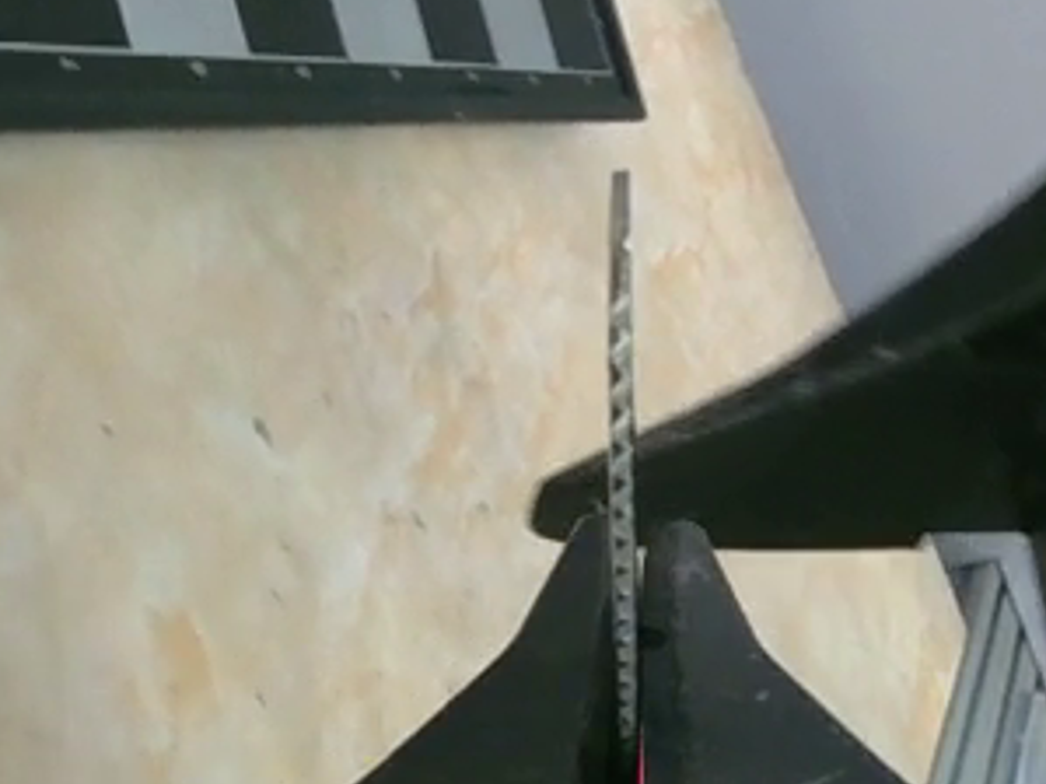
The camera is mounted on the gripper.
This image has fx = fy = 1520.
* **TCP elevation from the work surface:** 6.1 in
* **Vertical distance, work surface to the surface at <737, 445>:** 5.6 in
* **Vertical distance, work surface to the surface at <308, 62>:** 0.8 in
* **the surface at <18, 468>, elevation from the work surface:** 0.0 in
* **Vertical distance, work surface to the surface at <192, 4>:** 0.8 in
